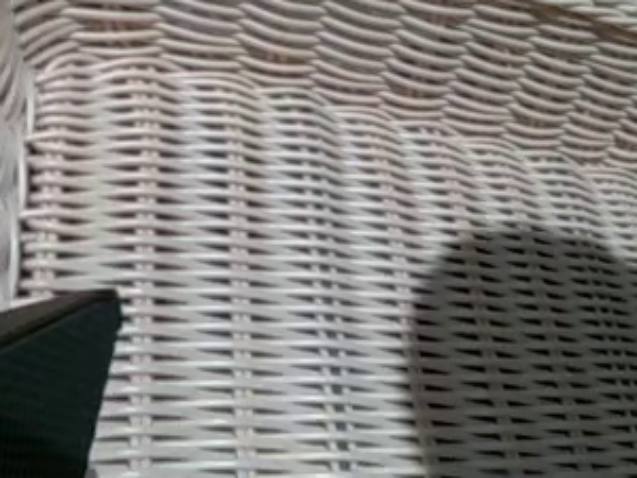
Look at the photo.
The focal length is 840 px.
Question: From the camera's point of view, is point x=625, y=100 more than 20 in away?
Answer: no

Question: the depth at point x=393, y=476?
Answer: The camera is 22 cm from point x=393, y=476.

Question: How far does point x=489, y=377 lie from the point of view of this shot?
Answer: 25 cm or so.

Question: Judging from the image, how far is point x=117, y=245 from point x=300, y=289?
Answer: ~5 cm

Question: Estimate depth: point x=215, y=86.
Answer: Its depth is about 26 cm.

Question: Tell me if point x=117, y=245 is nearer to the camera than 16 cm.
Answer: no

